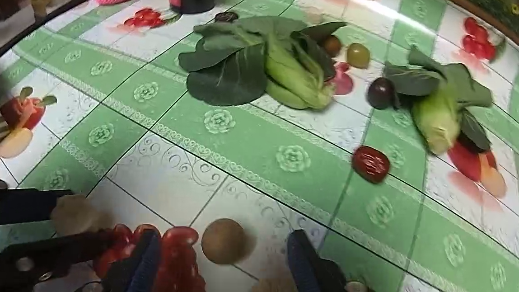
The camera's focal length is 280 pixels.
In the image, the pale fruit at 18,140 is, relative to the brown round fruit at 224,242, on the left.
Along the image's vertical axis, the pale fruit at 18,140 is displaced from the brown round fruit at 224,242 in this direction: up.
